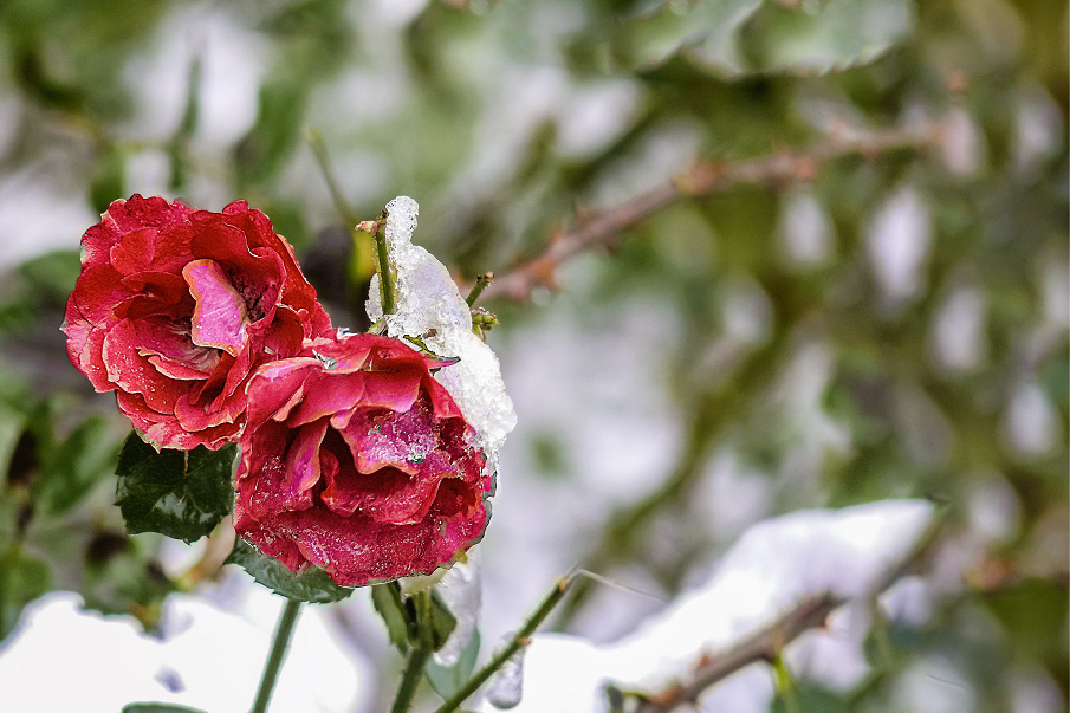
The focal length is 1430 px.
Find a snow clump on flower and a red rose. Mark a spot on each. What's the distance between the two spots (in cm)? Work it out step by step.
Snow clump on flower: pixel (443, 329), depth ~ 32.1 cm
Red rose: pixel (185, 313), depth ~ 32.9 cm
Difference in the image plane ~ 6.0 cm
Depth difference = 32.9 - 32.1 = 0.8 cm
Distance = sqrt(difference in the image plane**2 + depth difference**2) = sqrt(6.0**2 + 0.8**2) = 6.1 cm
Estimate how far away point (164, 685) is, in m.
0.484
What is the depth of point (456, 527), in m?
0.311
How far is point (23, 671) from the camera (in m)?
0.488
